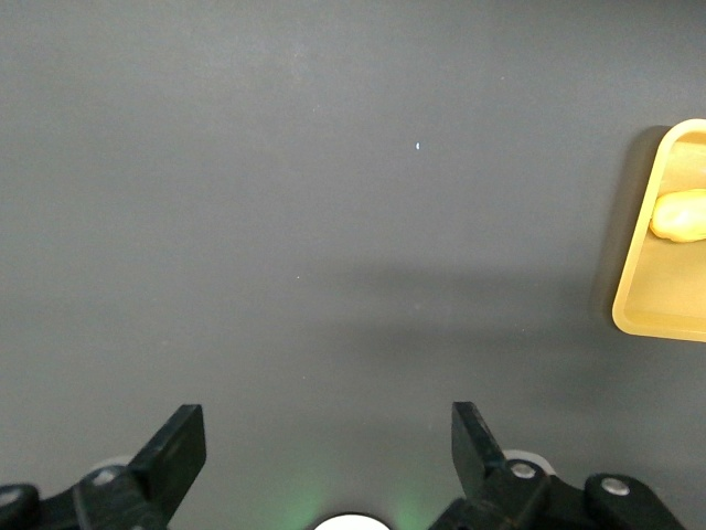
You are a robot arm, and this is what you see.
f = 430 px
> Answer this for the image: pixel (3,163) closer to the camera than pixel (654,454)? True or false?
True.
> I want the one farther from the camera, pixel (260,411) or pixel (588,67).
pixel (260,411)
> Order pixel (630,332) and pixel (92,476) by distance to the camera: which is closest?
pixel (92,476)
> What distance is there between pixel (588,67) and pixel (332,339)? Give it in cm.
45.2
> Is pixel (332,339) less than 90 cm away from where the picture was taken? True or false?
True.
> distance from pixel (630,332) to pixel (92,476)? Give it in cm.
60.9
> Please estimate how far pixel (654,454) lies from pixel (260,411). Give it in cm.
58.1
